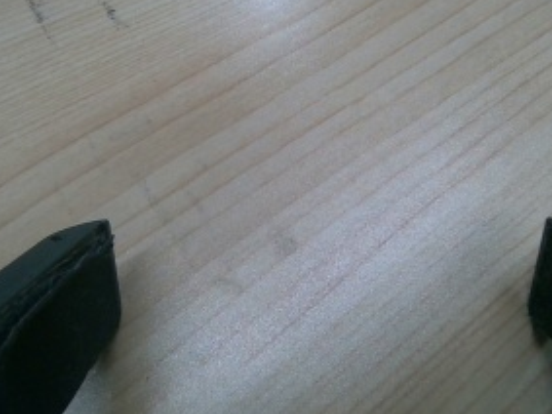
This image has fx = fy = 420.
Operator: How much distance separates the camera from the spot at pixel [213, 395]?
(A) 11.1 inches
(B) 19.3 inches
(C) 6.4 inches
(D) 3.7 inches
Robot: (D) 3.7 inches
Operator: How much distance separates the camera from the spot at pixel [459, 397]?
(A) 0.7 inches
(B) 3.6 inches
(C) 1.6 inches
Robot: (B) 3.6 inches
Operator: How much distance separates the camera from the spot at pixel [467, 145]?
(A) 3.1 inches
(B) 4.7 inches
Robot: (B) 4.7 inches
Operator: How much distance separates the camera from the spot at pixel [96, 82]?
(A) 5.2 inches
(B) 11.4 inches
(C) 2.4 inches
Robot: (A) 5.2 inches
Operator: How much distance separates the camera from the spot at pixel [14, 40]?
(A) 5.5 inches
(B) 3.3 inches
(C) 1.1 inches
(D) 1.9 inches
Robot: (A) 5.5 inches
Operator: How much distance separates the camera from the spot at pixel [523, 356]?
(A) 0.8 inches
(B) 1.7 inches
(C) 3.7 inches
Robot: (C) 3.7 inches
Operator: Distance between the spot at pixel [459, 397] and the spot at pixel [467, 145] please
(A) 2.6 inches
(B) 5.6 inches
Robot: (A) 2.6 inches
